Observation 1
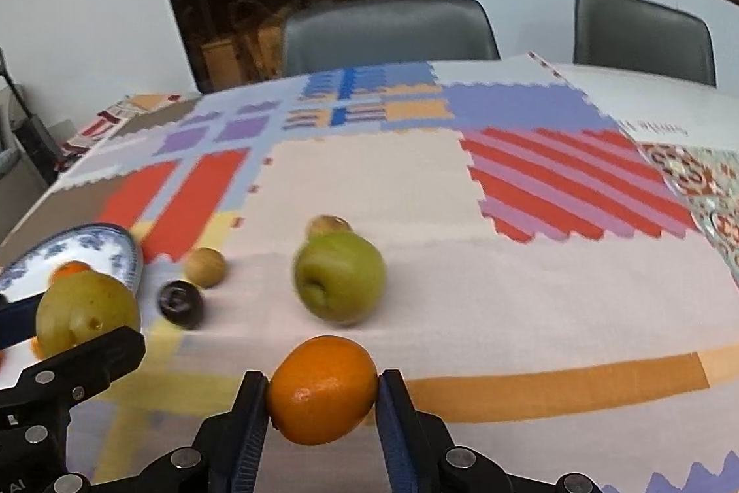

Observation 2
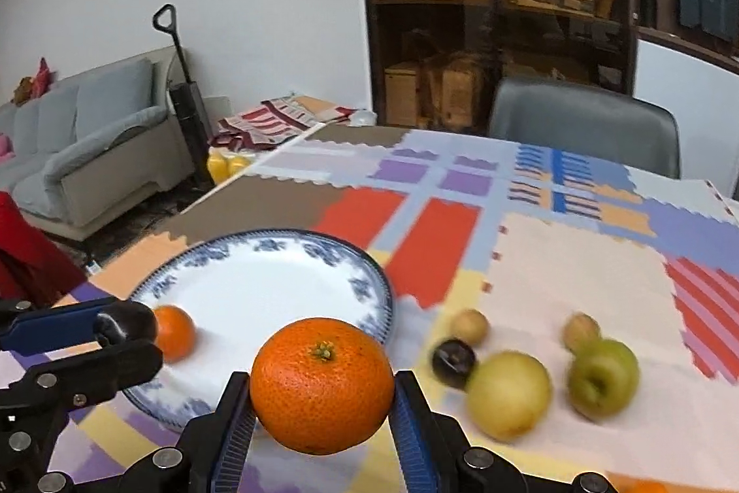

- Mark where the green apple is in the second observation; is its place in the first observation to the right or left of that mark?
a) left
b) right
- a) left
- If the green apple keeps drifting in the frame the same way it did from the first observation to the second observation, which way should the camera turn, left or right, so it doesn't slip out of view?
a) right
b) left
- a) right
